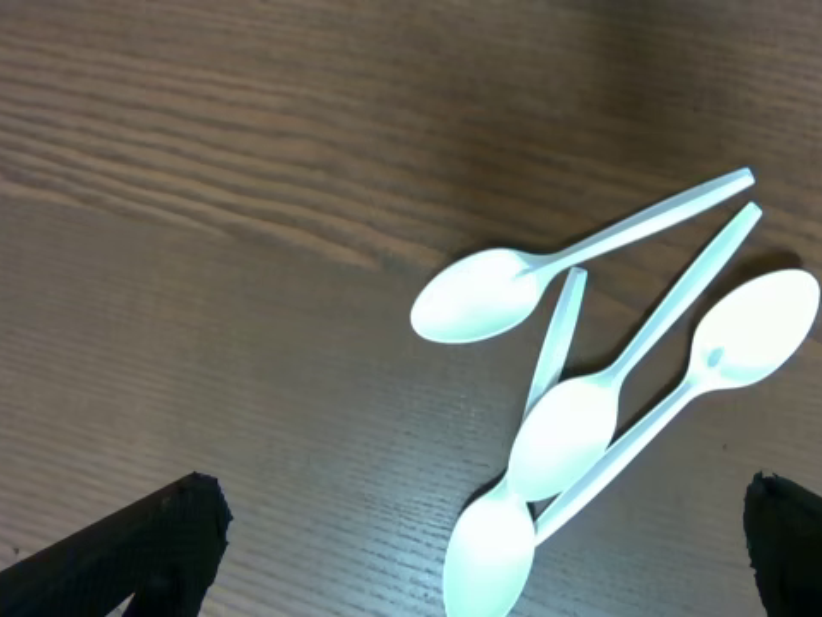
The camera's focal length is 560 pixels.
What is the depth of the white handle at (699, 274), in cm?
25.4
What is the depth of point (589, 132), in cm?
26.0
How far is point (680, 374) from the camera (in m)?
0.251
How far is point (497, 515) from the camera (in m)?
0.245
